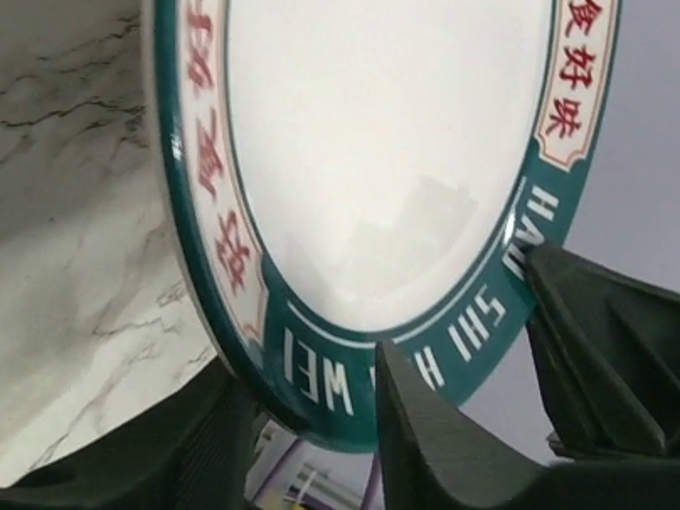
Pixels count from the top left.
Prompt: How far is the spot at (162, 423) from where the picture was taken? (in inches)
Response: 4 in.

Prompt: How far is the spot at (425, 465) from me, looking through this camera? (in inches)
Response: 3 in.

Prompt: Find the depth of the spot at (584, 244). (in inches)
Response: 20 in.

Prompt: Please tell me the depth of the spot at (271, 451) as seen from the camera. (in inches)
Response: 20 in.

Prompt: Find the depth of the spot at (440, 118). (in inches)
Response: 8 in.

